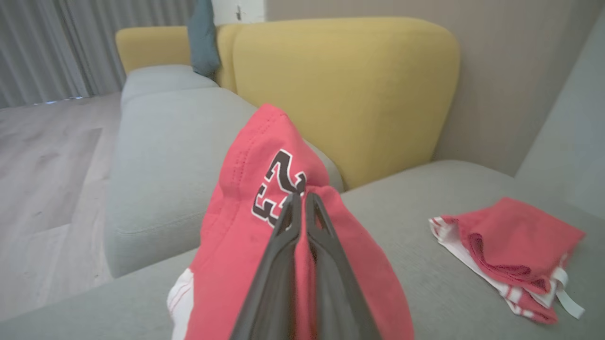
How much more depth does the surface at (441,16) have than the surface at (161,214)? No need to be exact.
~19 cm.
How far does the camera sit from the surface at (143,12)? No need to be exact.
~255 cm.
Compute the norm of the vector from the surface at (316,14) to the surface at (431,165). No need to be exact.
~93 cm.
